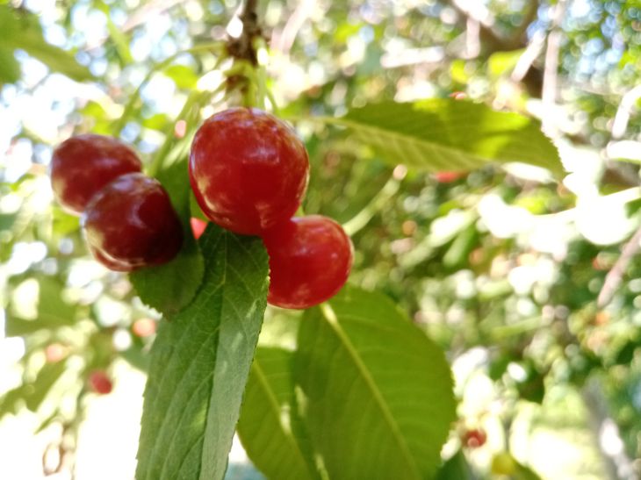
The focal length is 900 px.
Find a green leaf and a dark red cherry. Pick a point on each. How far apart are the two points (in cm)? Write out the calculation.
Green leaf: pixel (449, 135), depth ≈ 17.8 cm
Dark red cherry: pixel (248, 170), depth ≈ 14.3 cm
Difference in the image plane ≈ 3.8 cm
Depth difference = 17.8 - 14.3 = 3.5 cm
Distance = sqrt(difference in the image plane^2 + depth difference^2) = sqrt(3.8^2 + 3.5^2) = 5.2 cm
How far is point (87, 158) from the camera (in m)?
0.172
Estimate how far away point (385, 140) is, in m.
0.186
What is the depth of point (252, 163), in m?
0.143
